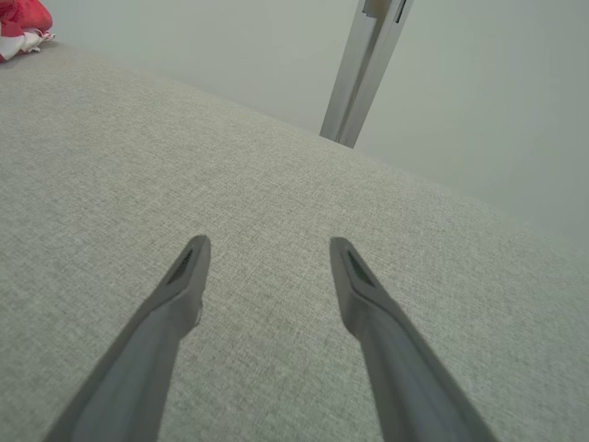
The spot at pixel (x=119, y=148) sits 0.209 m from the camera.
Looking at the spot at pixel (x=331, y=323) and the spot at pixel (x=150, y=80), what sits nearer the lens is the spot at pixel (x=331, y=323).
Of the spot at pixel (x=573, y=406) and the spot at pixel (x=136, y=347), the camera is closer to the spot at pixel (x=136, y=347).
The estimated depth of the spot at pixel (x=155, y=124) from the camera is 0.250 m.
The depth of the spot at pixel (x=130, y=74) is 0.349 m.
